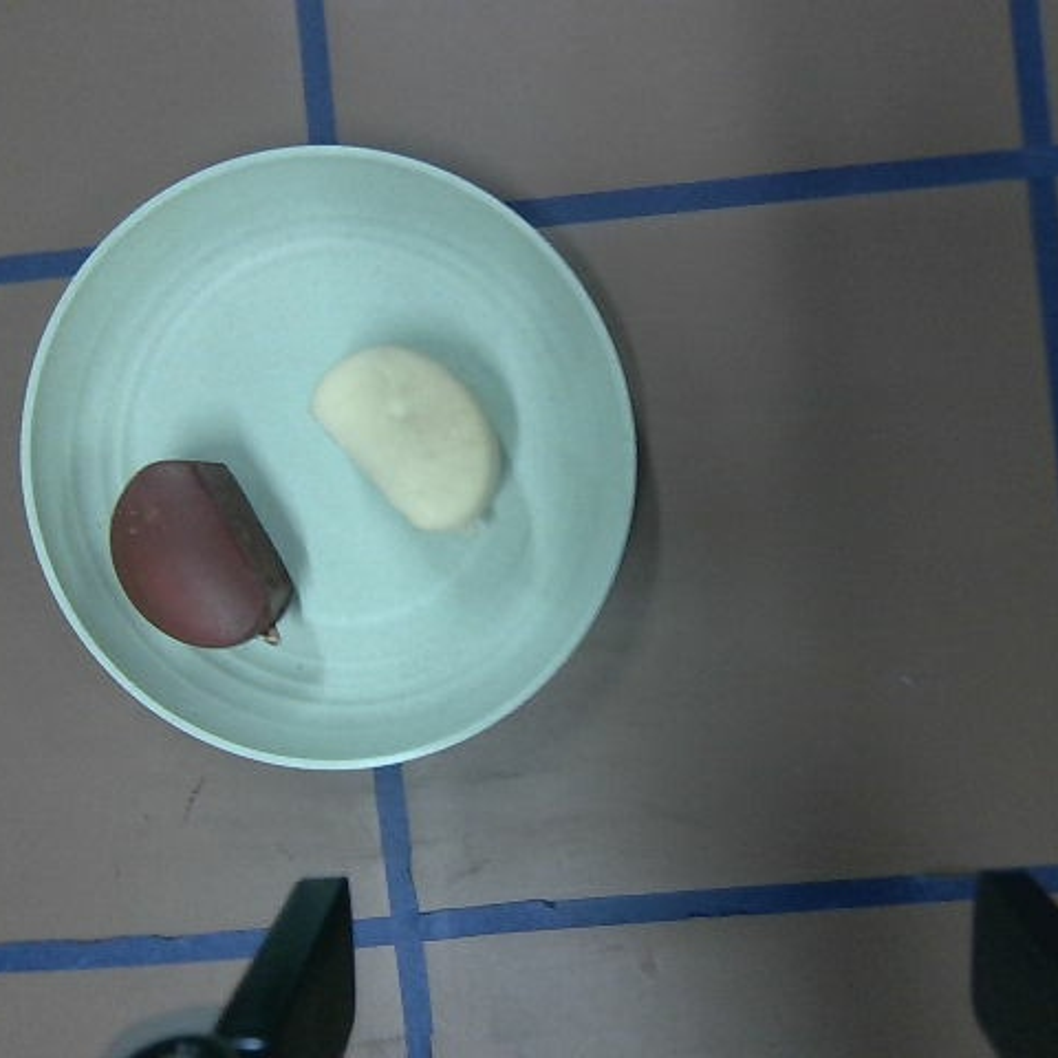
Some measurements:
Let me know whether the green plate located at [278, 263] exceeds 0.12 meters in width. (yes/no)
yes

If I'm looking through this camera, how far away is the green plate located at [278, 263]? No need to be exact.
Its depth is about 34 centimeters.

